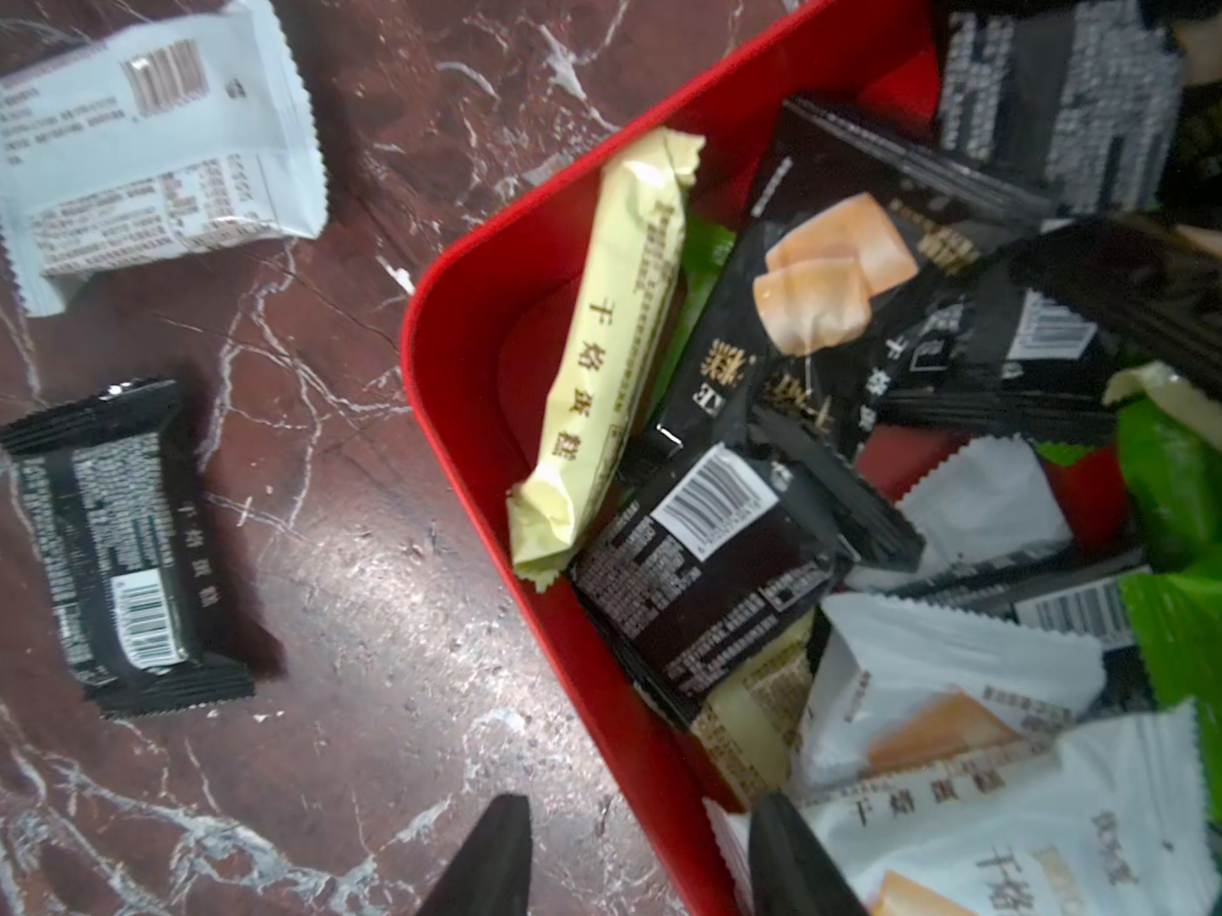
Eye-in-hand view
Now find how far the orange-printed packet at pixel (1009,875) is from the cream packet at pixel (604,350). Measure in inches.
Roughly 4.6 inches.
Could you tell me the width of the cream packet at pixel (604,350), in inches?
Roughly 0.7 inches.
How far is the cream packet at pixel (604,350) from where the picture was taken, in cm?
Roughly 10.3 centimeters.
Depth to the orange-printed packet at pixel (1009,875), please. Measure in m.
Roughly 0.105 meters.
